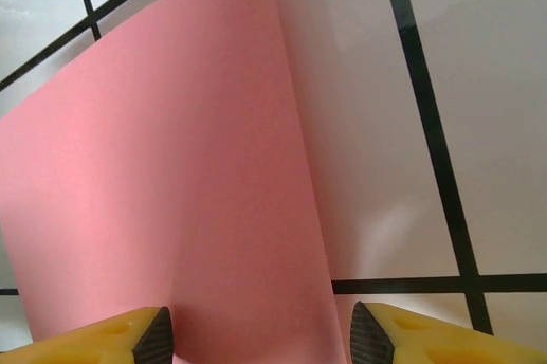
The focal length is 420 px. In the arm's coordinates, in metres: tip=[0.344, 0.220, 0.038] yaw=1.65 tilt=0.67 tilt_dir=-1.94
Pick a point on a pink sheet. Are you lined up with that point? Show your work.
Pink sheet: at (150, 183)
Where the gripper would land, going straight down: (272, 317)
Gap right in the image: about -0.030 m
Gap up in the image: about 0.029 m
Image right, in the arm's axes = (cos(yaw), sin(yaw)) = (cos(1.65), sin(1.65)) = (-0.079, 0.997)
Image up, in the arm's axes = (-sin(yaw), cos(yaw)) = (-0.997, -0.079)
Move = gap right * image right + gap up * image up = -0.030 * (-0.079, 0.997) + 0.029 * (-0.997, -0.079) = (-0.027, -0.032) m
New position = tip + move = (0.344, 0.220) + (-0.027, -0.032) = (0.317, 0.188) m
Length of the move = sqrt((-0.027)^2 + (-0.032)^2) = 0.042 m
Lined up (within 0.02 m)? 0.042 >= 0.02, so no
